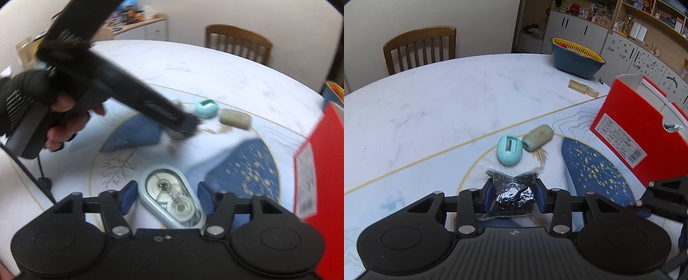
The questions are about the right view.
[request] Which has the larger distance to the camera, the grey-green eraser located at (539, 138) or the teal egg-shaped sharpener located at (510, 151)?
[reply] the grey-green eraser
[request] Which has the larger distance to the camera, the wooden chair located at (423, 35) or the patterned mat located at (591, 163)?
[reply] the wooden chair
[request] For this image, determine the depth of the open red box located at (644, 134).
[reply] approx. 18.2 centimetres
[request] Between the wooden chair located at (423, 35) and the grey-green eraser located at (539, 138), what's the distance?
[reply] approx. 94.7 centimetres
